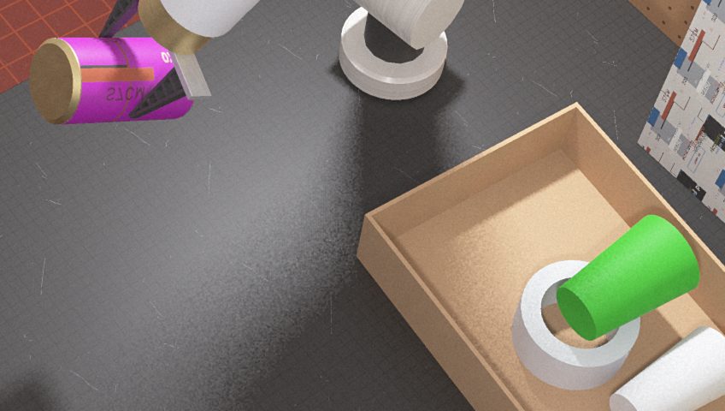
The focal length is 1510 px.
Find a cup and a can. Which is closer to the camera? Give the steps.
Cup: pixel (629, 279), depth ≈ 134.9 cm
Can: pixel (99, 80), depth ≈ 113.8 cm
Compare the depths: 113.8 < 134.9
Answer: can
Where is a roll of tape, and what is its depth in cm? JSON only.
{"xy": [556, 354], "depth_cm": 137.4}
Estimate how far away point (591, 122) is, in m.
1.494
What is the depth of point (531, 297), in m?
1.403
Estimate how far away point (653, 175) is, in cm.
156.0
